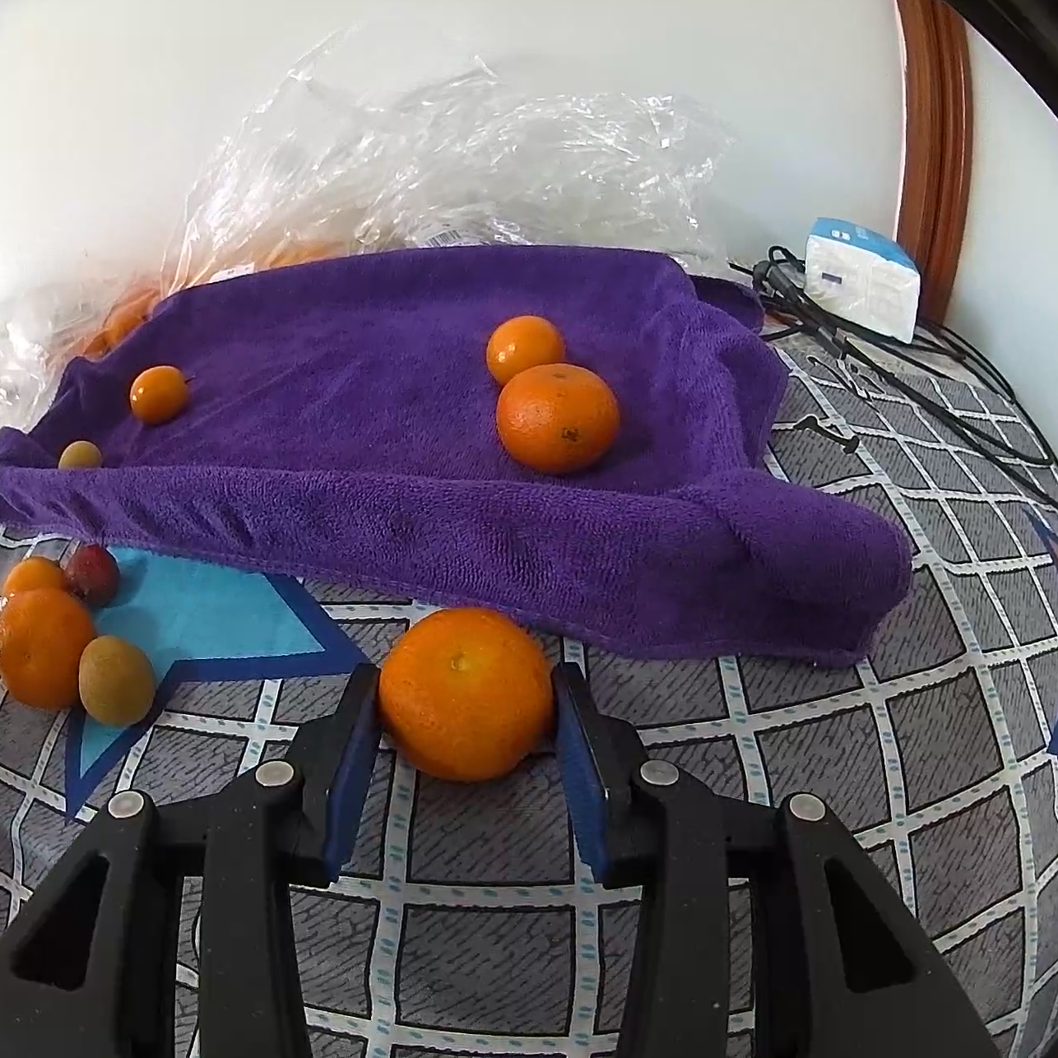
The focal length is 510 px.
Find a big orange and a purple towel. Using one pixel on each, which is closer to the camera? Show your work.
Big orange: at (462, 684), depth: about 10.0 cm
Purple towel: at (334, 443), depth: about 19.6 cm
Compare the depths: 10.0 < 19.6
Closer: big orange
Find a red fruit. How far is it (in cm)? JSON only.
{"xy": [92, 569], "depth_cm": 15.2}
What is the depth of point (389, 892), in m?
0.094
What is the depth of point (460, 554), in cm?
12.9
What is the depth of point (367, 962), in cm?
8.2
